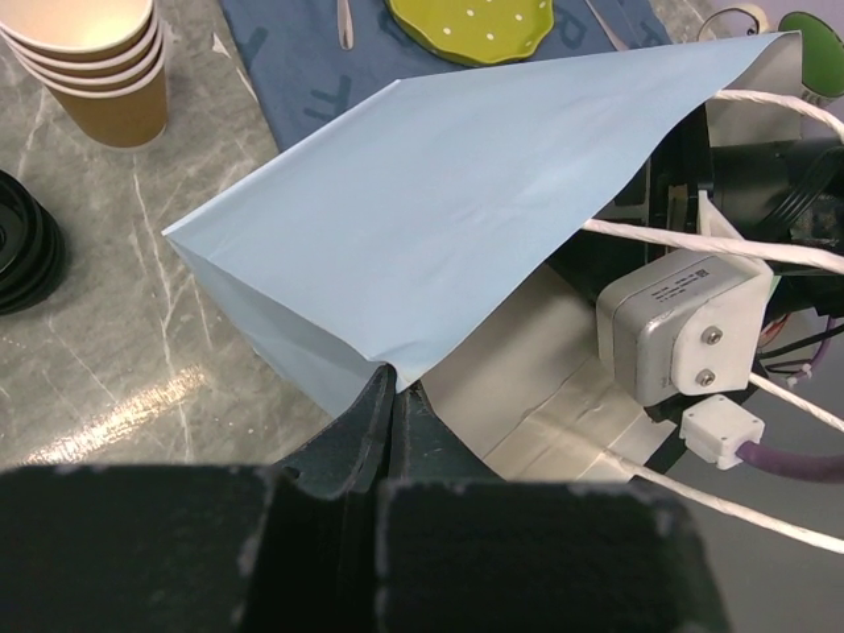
Measured from the fingertips, the pale blue paper bag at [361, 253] is 5 centimeters away.
Projected onto the approach axis, the distance from the fingertips to the blue placemat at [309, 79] comes to 37 centimeters.
Seen from the wrist camera, the blue placemat is offset from the fingertips by 10 centimeters to the left.
